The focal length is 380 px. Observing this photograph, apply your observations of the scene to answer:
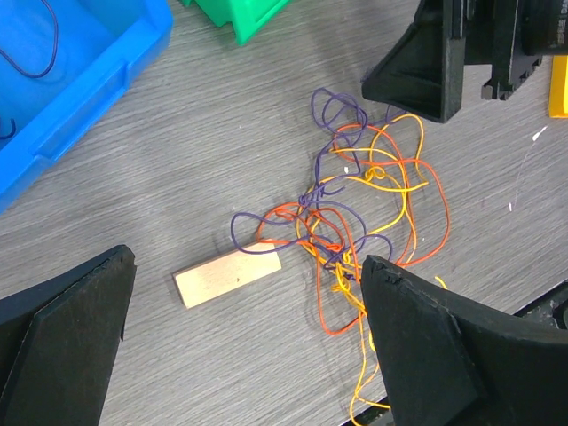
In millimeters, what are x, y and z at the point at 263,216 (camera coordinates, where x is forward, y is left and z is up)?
(296, 17, -3)

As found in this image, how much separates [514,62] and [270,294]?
0.216 meters

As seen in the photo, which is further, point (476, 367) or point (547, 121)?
point (547, 121)

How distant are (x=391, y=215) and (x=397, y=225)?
0.011 metres

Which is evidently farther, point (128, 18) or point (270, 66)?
point (270, 66)

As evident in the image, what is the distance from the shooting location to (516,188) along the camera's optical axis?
399 mm

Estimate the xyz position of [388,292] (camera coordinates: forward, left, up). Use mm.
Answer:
(121, -32, -25)

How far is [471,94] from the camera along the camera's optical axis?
38.5 centimetres

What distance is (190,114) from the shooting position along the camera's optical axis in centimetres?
28.0

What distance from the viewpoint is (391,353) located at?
0.118 metres

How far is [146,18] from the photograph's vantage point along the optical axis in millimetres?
214

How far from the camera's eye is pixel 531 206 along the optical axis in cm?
40.5

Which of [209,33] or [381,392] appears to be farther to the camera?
[381,392]

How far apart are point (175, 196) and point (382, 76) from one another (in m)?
0.171

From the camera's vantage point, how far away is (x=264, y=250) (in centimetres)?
28.0

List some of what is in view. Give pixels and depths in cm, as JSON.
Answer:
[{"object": "blue bin", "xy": [91, 98], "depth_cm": 20.9}, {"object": "small wooden block", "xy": [227, 278], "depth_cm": 26.9}]

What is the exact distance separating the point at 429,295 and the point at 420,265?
0.869ft

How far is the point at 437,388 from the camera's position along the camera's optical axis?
0.295 feet
